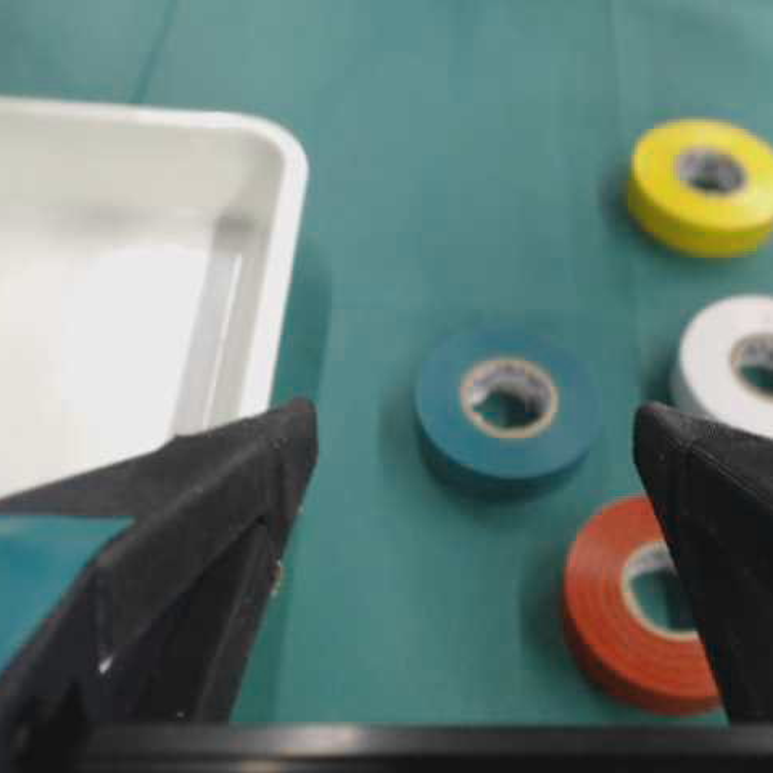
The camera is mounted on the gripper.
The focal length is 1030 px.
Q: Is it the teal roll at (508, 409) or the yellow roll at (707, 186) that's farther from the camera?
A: The yellow roll
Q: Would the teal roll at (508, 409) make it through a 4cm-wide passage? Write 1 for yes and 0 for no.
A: 0
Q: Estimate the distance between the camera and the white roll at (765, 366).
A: Roughly 42.3cm
